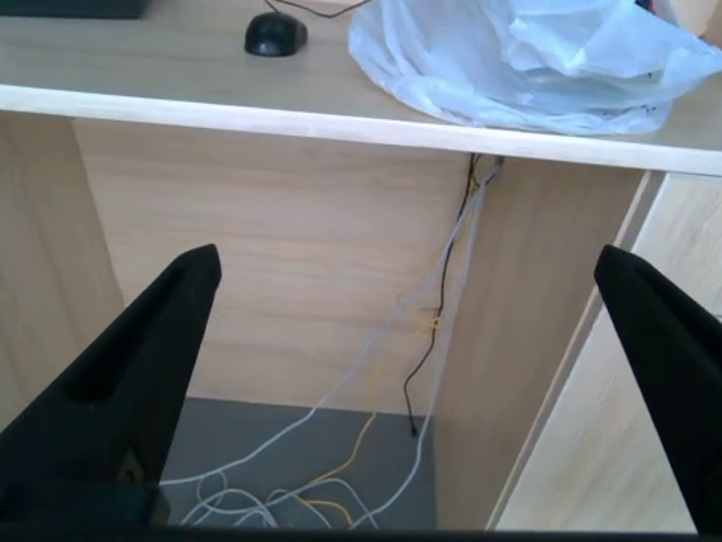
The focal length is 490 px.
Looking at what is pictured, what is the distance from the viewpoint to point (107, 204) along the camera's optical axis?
35.71 inches

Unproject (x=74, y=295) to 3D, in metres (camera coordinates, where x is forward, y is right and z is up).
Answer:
(0.874, -0.500, -0.044)

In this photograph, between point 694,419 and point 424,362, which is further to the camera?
point 424,362

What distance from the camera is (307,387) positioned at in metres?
1.182

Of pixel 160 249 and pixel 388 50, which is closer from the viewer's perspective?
pixel 388 50

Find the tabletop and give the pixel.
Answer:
(45,83)

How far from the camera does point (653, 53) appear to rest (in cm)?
25.7

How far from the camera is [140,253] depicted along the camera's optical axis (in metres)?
0.972

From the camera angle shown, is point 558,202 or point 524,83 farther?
point 558,202

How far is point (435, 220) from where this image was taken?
86.9cm

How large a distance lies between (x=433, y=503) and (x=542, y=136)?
91.9 cm

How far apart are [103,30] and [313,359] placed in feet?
2.526

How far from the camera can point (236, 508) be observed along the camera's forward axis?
3.382 feet

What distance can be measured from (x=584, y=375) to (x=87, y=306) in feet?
2.764

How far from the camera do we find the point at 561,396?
0.498m

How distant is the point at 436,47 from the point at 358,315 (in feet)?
2.365

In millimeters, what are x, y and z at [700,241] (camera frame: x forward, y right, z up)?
(391, 274, 24)

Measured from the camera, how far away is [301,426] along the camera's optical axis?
115.3 cm
